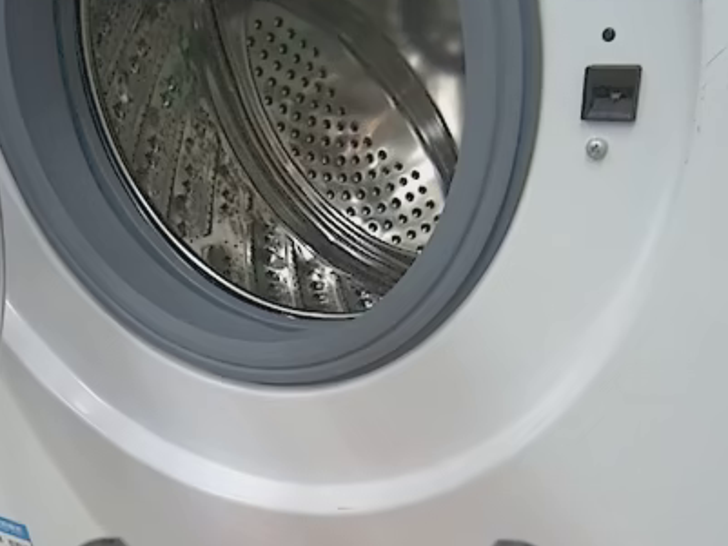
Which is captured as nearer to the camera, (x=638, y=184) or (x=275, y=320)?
(x=638, y=184)

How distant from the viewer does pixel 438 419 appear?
0.48 m

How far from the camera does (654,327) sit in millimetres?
401

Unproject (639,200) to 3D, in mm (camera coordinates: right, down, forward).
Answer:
(115, -28, 407)

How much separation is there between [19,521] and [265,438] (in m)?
0.27

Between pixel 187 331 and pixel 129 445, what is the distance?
96mm

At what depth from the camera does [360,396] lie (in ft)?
1.66

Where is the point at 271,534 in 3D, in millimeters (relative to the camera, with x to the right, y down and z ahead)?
(-58, 163, 545)

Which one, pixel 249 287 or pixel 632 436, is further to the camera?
pixel 249 287

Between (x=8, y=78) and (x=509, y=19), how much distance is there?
299 mm

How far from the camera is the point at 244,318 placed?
1.853 ft

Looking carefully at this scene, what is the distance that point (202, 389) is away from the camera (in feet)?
1.83

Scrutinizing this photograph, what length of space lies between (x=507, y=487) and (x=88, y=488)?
1.049 feet

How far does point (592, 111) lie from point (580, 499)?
180 millimetres

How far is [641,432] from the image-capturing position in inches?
16.45

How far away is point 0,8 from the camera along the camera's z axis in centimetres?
52.9

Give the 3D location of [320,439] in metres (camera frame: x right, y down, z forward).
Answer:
(-0.026, 0.098, 0.528)

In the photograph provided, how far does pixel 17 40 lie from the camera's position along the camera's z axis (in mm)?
543

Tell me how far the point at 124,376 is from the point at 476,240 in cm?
26.6

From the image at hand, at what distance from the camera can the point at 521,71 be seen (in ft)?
1.35
